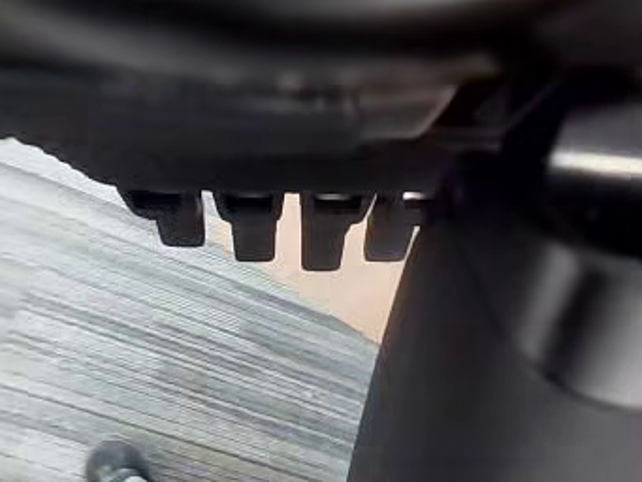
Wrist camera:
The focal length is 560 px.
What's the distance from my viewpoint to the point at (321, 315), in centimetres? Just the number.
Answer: 65.7
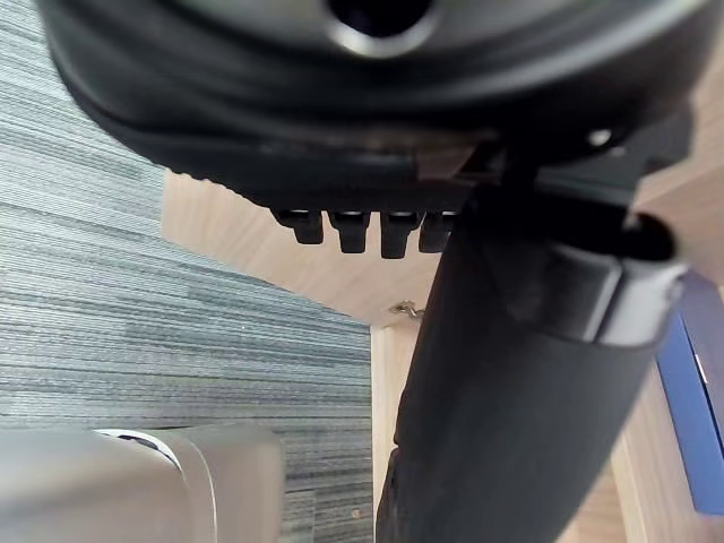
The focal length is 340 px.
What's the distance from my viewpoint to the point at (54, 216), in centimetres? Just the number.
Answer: 49.9
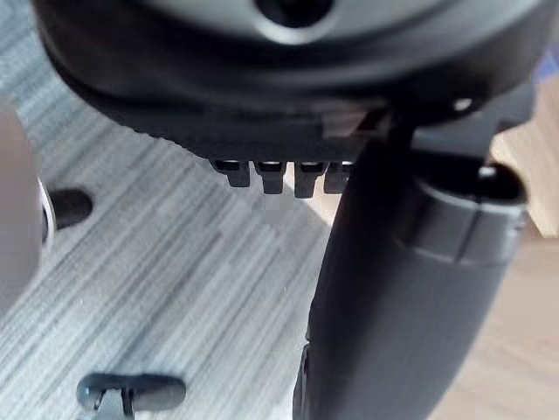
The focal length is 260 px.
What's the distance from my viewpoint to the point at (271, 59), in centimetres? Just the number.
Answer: 3.9
